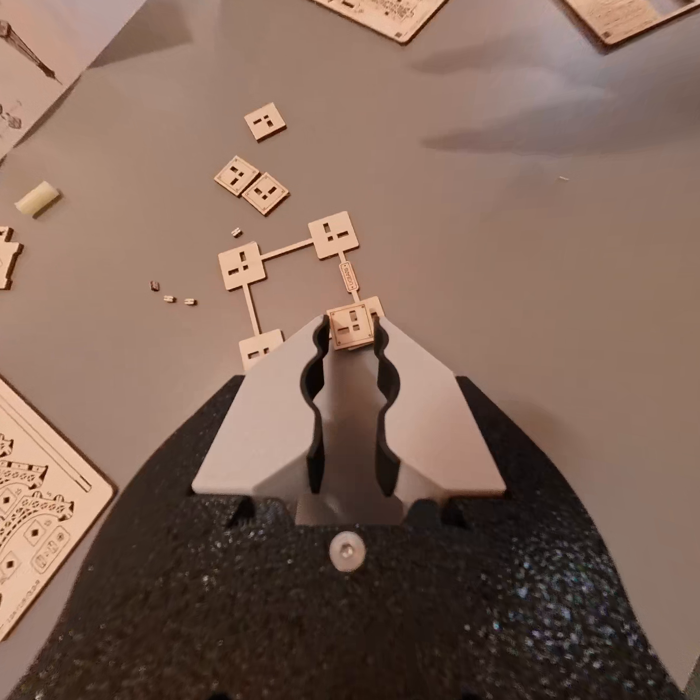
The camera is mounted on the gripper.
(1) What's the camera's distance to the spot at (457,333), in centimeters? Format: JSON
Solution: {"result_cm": 16}
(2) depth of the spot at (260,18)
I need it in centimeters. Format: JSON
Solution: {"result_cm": 22}
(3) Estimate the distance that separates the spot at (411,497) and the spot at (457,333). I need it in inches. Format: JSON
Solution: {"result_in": 4}
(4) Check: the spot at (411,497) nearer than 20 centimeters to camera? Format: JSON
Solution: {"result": true}
